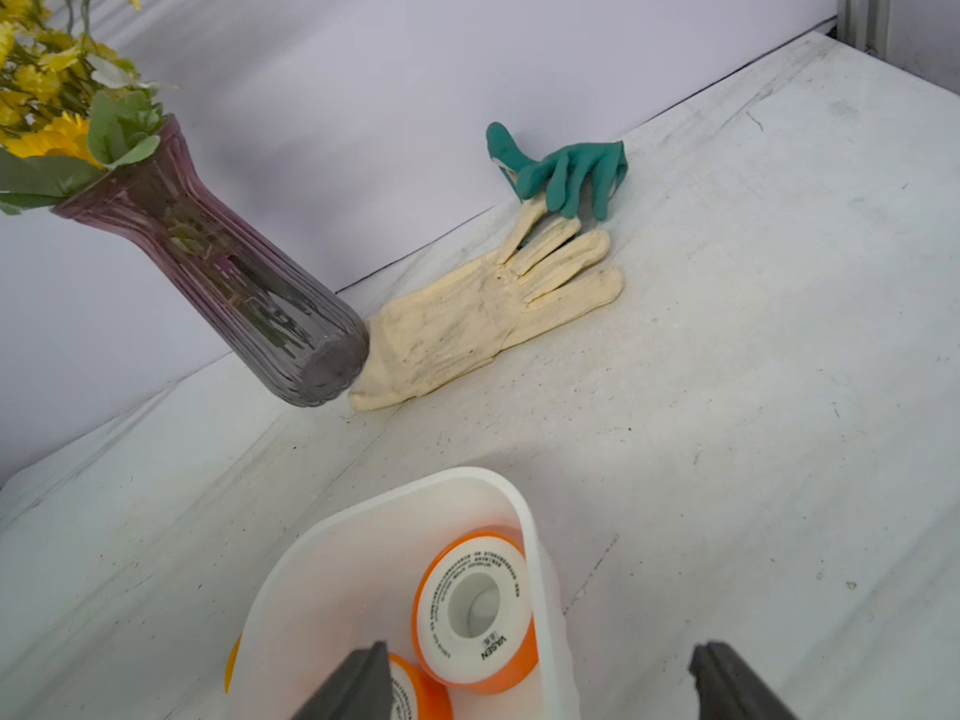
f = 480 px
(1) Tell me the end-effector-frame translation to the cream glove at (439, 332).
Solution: 8.8 centimeters left, 5.5 centimeters down and 34.8 centimeters forward
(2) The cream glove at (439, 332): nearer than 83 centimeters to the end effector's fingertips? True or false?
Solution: true
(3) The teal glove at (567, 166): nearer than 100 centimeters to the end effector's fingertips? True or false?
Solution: true
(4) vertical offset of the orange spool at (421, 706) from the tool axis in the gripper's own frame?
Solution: 13.6 centimeters down
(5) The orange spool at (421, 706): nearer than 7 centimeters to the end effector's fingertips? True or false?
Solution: false
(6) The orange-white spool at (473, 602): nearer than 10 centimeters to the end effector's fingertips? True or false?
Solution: false
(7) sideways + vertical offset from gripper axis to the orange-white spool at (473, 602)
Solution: 3.4 centimeters left and 11.9 centimeters down
